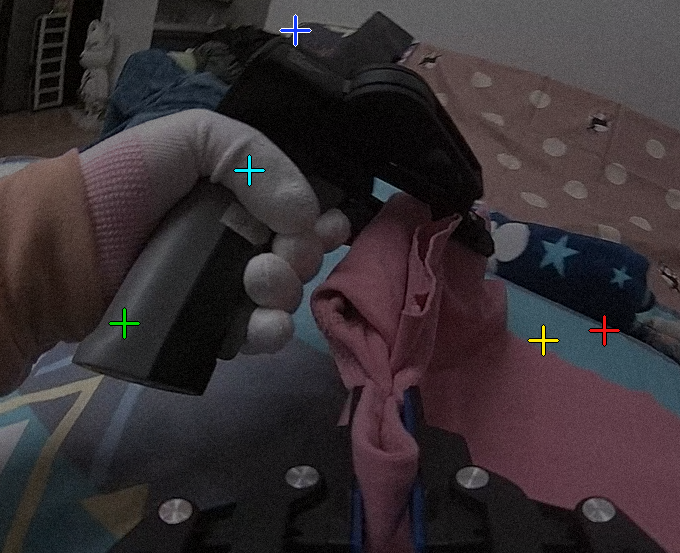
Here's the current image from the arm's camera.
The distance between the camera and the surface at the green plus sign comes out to 4.4 in.
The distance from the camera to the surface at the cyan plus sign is 5.4 in.
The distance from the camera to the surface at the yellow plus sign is 13.4 in.
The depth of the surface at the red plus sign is 15.3 in.
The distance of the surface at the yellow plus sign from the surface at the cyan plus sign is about 12.3 in.
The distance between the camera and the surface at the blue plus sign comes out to 57.2 in.
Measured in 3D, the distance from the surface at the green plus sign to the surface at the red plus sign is 18.0 in.
